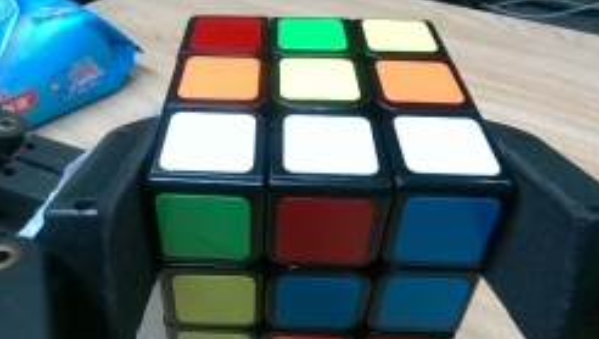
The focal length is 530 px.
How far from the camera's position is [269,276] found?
8.2cm

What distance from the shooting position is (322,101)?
8.3cm

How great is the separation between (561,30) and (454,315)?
423 millimetres

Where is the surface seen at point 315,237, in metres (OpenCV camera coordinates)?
(0.002, 0.010, 0.076)

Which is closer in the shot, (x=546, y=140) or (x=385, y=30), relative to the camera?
(x=385, y=30)

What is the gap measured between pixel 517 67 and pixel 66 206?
1.299 ft

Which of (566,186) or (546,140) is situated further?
(546,140)

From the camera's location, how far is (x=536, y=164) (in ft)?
0.245

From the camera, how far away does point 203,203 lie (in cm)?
7.1

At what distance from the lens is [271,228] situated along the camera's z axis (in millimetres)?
74

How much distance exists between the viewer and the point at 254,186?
70mm

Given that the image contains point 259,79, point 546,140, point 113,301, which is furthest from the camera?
point 546,140

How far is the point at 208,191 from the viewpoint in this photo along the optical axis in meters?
0.070

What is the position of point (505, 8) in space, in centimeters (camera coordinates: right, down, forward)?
(71.4, -56.1, 185.7)

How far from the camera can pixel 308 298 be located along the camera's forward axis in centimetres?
8.5

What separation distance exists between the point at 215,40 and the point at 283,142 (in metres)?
0.031

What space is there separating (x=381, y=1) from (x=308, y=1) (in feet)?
0.236

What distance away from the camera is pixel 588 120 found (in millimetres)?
342

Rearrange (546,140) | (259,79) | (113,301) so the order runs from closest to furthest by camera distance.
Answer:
1. (113,301)
2. (259,79)
3. (546,140)

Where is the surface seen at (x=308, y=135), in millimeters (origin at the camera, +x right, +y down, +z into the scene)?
(1, -5, 76)

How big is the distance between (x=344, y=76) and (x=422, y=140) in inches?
0.73

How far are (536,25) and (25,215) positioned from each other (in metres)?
0.448
